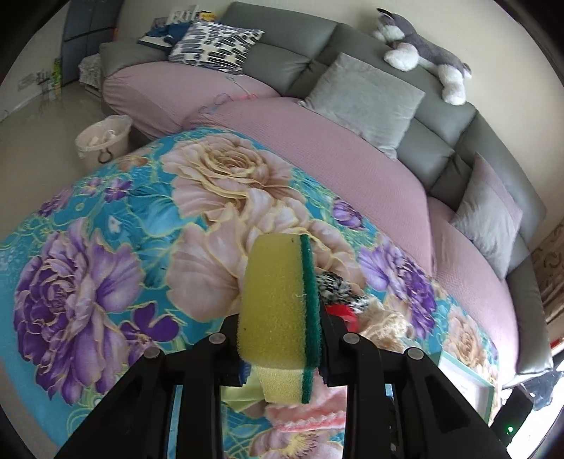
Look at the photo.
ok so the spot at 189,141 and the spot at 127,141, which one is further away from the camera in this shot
Farther: the spot at 127,141
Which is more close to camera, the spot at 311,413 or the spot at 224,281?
That's the spot at 311,413.
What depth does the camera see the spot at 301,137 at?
That's 49.7 centimetres.
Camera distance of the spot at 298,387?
8.7 centimetres, roughly.
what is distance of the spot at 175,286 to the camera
The depth is 20.3 centimetres.
